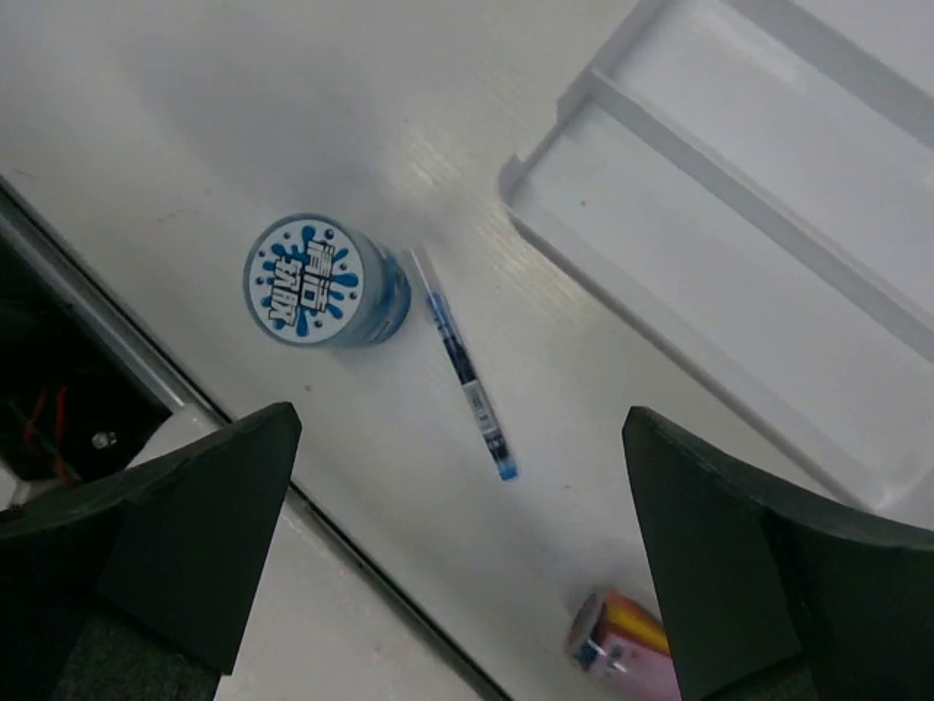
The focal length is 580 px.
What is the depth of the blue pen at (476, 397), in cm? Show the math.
True size ≈ 14.1 cm
Edges: (414, 250), (511, 478)
Size in pixels = sqrt((511 - 414)^2 + (478 - 250)^2) = 248 px
Distance from the camera = focal length * true size / size in pixels = 580 * 14.1 / 248 = 33.0 cm
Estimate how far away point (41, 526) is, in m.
0.072
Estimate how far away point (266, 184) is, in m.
0.350
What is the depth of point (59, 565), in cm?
6.8
